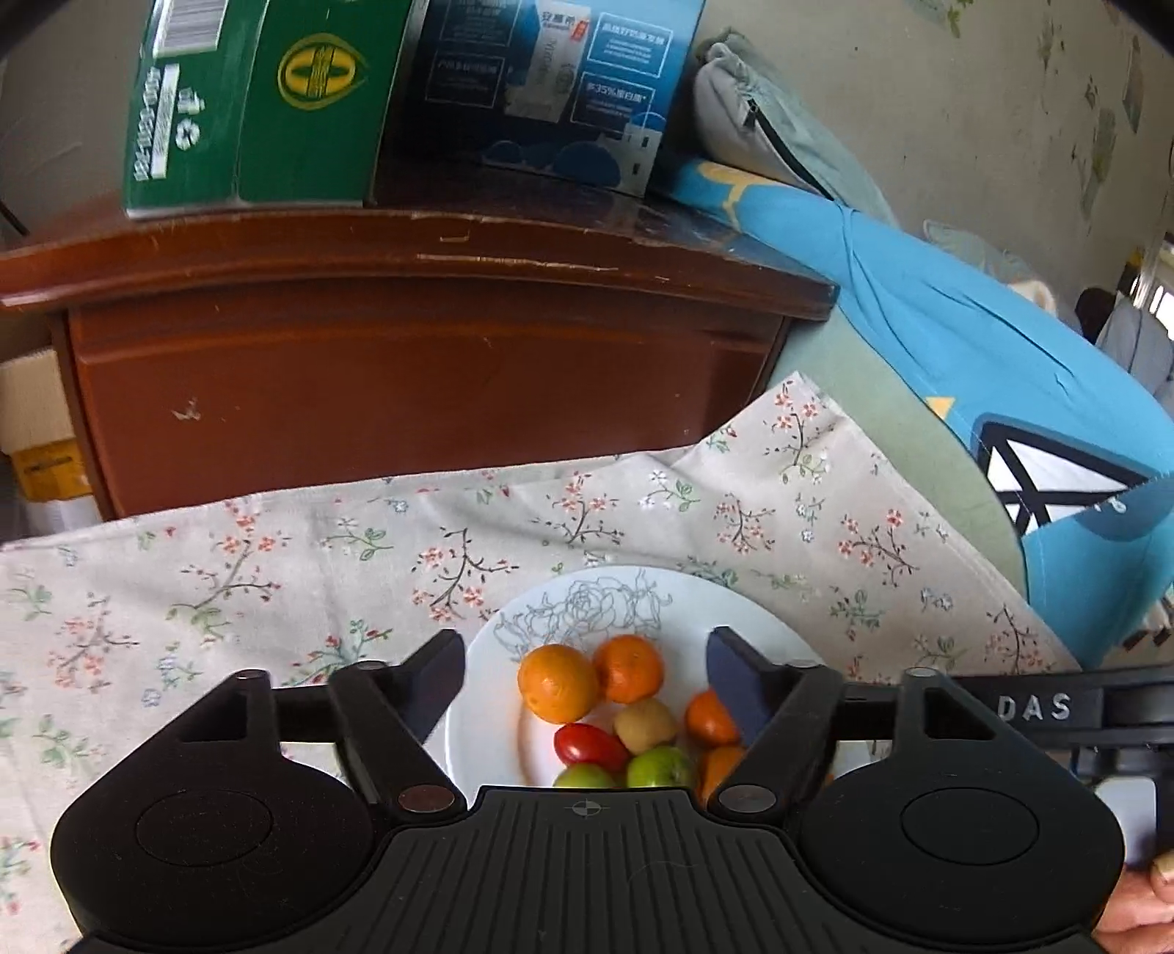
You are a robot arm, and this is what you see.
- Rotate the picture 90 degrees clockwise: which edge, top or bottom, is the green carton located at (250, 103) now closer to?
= top
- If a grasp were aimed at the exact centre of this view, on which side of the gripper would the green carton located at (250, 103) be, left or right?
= left
